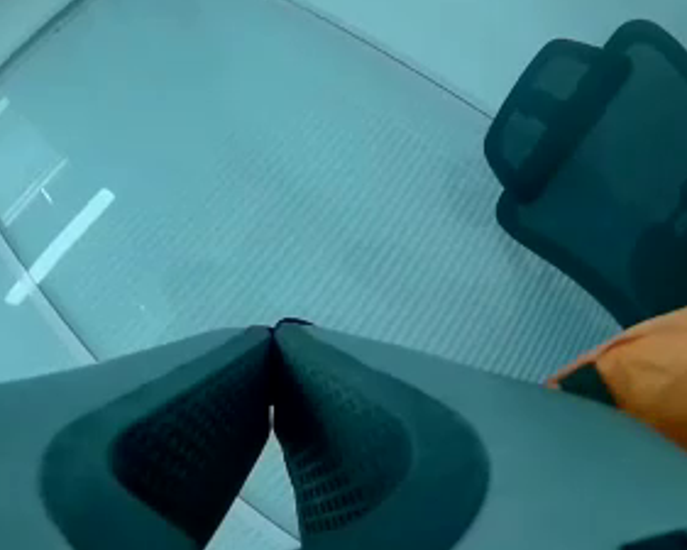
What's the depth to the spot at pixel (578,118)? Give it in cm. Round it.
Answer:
about 67cm
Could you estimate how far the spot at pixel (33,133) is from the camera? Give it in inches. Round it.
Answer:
about 31in
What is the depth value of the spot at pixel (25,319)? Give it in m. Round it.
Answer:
about 0.77m
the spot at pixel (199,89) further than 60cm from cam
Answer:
yes
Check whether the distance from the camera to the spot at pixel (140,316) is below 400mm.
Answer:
no
